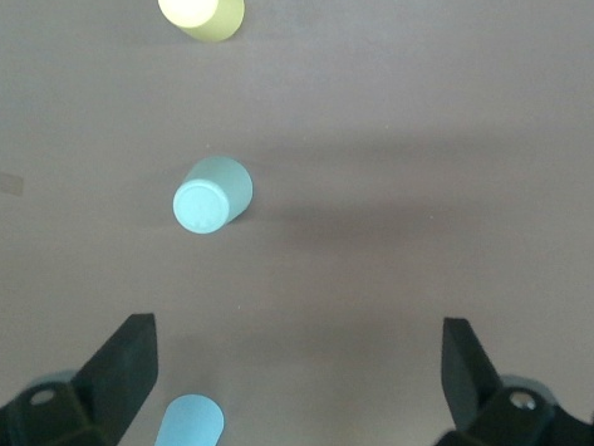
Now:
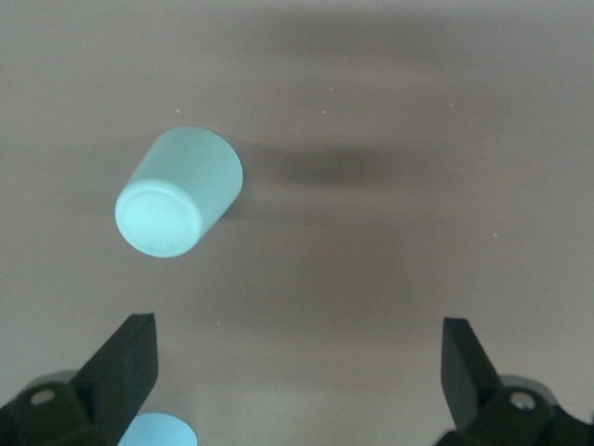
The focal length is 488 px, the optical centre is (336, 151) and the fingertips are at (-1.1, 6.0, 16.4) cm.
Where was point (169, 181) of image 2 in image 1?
[209, 180]
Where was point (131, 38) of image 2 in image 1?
[177, 100]
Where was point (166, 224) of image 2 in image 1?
[207, 208]
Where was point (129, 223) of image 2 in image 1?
[182, 207]
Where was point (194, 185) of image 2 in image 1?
[225, 184]
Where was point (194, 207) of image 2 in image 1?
[225, 198]
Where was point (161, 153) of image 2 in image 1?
[200, 169]
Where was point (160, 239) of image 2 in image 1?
[202, 218]
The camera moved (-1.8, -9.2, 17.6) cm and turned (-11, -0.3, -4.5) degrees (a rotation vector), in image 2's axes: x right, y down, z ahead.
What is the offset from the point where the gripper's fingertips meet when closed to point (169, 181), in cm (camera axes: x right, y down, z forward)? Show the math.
Match in image 1: (209, 180)
Lens distortion: small
Without the rotation = (209, 180) rotated by (11, 0.3, 4.5) degrees = (212, 76)
Shift in y = 76 - 181 = -105 px
Pixels from centre = 76 - 151 = -75 px
Depth = (focal length · move down - pixels from centre · move ahead) / shift = (488 · (-9.2) - (-75) · 17.6) / (-105) = (-4489.6 - (-1320)) / (-105) = -3169.6 / (-105) = 30.2 cm
Right of the camera = (x - centre x) · depth / focal length = (169 - 336) · 30.2 / 488 = -10.3 cm
Down from the camera = (y - centre y) · depth / focal length = (181 - 151) · 30.2 / 488 = 1.9 cm
Offset = (right, down, depth) - fingertips = (-10.3, 1.9, 30.2) - (-1.1, 6.0, 16.4) = (-9.2, -4.1, 13.8) cm
If I closed now, would that point be between the fingertips? no
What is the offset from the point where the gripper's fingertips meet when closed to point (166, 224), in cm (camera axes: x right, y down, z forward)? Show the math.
Match in image 1: (207, 208)
Lens distortion: small
Without the rotation = (207, 208) rotated by (11, 0.3, 4.5) degrees = (210, 104)
Shift in y = 104 - 224 = -120 px
Pixels from centre = 104 - 151 = -47 px
Depth = (focal length · move down - pixels from centre · move ahead) / shift = (488 · (-9.2) - (-47) · 17.6) / (-120) = (-4489.6 - (-827.2)) / (-120) = -3662.4 / (-120) = 30.5 cm
Right of the camera = (x - centre x) · depth / focal length = (166 - 336) · 30.5 / 488 = -10.6 cm
Down from the camera = (y - centre y) · depth / focal length = (224 - 151) · 30.5 / 488 = 4.6 cm
Offset = (right, down, depth) - fingertips = (-10.6, 4.6, 30.5) - (-1.1, 6.0, 16.4) = (-9.5, -1.4, 14.1) cm
If I closed now, would that point be between the fingertips? no
